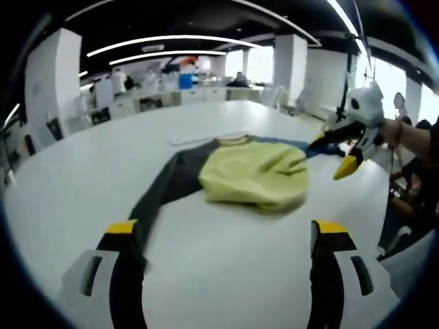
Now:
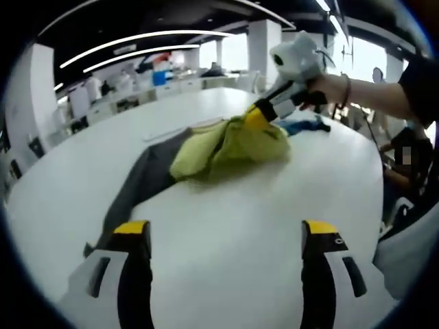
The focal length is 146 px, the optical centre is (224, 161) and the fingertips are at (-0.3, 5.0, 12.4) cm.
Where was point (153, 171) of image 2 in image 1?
[181, 176]
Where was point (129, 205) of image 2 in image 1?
[156, 206]
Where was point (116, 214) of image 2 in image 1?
[141, 213]
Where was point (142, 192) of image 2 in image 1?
[169, 194]
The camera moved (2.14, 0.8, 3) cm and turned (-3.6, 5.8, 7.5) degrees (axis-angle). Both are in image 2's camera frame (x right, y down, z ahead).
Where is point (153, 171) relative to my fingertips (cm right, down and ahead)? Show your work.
Same point in image 1: (181, 176)
Lens distortion: too large to triangulate
Estimated depth ≈ 26.5 cm
Right of the camera ≈ -14.2 cm
Down from the camera ≈ 2.0 cm
Offset = (right, down, depth) - fingertips = (-14.2, 2.0, 26.5) - (-0.3, 5.0, 12.4) = (-13.9, -3.0, 14.1) cm
Between the fingers? no
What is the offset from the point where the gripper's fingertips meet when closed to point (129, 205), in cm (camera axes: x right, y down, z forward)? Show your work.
Same point in image 1: (156, 206)
Lens distortion: too large to triangulate
Estimated depth ≈ 19.2 cm
Right of the camera ≈ -15.4 cm
Down from the camera ≈ 7.2 cm
Offset = (right, down, depth) - fingertips = (-15.4, 7.2, 19.2) - (-0.3, 5.0, 12.4) = (-15.1, 2.2, 6.8) cm
Between the fingers? no
